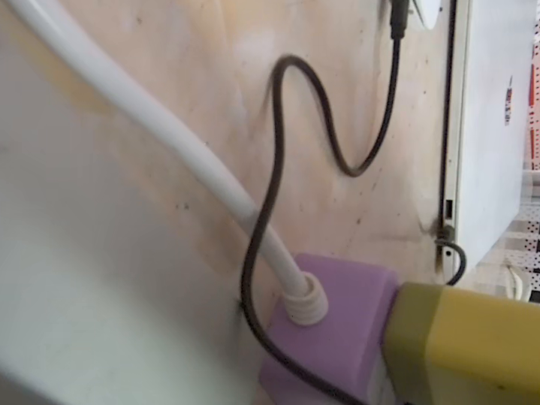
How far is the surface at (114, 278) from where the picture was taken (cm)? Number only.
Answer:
8.9
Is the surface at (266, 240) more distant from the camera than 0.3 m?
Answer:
nope
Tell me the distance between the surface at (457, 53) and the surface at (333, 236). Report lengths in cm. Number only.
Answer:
18.8
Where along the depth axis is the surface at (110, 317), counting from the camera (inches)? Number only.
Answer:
3.5
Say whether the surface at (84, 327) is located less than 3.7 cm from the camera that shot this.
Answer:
nope
